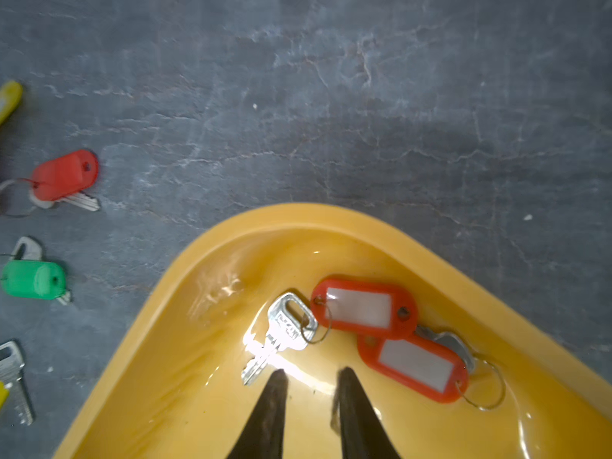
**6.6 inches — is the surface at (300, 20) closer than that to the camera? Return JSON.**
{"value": true}

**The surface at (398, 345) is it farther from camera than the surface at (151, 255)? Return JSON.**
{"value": false}

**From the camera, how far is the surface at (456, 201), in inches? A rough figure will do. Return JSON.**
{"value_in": 5}

